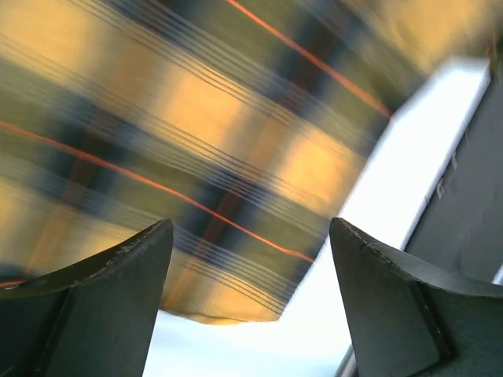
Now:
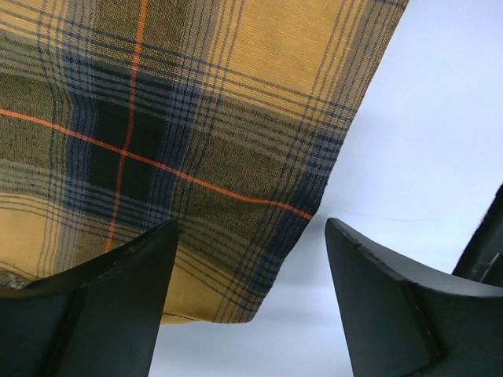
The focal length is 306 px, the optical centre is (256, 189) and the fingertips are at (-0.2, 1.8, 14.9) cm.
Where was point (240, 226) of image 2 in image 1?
[271, 264]
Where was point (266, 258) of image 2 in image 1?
[289, 283]
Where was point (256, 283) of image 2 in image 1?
[283, 298]
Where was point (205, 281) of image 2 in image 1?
[253, 298]
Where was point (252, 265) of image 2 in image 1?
[281, 288]
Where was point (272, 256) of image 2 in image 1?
[292, 282]
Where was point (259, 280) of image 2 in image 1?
[285, 296]
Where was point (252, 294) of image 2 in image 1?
[281, 304]
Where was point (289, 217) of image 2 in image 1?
[303, 261]
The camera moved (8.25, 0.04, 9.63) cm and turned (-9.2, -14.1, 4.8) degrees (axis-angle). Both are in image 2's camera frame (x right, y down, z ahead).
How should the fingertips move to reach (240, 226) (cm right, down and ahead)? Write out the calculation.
Same point in image 1: (271, 264)
Lens distortion: small
With the camera's turn undone = (271, 264) rotated by (9.2, 14.1, -4.8) degrees = (352, 211)
Disparity in x = 352 - 240 = 112 px
Pixels from centre = 352 - 256 = 96 px
Depth = (focal length * move right - pixels from centre * move ahead) / disparity = (306 * 8.25 - 96 * 9.63) / 112 = (2524.5 - 924.48) / 112 = 1600.02 / 112 = 14.3 cm
Right of the camera = (x - centre x) * depth / focal length = (240 - 256) * 14.3 / 306 = -0.7 cm
Down from the camera = (y - centre y) * depth / focal length = (226 - 189) * 14.3 / 306 = 1.7 cm
From the fingertips = (right, down, depth) - fingertips = (-0.7, 1.7, 14.3) - (-0.2, 1.8, 14.9) = (-0.5, -0.1, -0.6) cm
Would closing now pinch that exact spot? yes
